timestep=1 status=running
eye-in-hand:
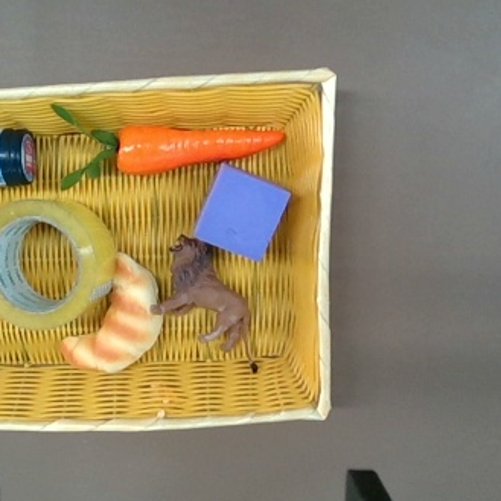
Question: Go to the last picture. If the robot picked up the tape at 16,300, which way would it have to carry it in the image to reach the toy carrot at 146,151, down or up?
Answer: up

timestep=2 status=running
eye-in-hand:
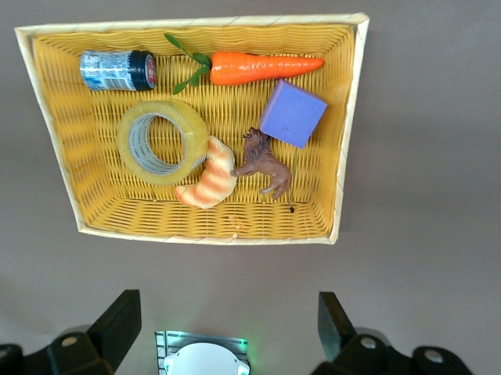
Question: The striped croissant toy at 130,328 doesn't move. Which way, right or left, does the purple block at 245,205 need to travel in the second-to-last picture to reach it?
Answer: left

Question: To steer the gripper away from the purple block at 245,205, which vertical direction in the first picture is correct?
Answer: down

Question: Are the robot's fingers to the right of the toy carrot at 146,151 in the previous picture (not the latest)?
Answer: yep

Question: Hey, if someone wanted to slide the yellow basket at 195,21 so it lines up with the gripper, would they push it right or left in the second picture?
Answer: right

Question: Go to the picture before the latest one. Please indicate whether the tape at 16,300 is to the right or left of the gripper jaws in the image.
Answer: left

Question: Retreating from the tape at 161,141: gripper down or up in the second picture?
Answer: down

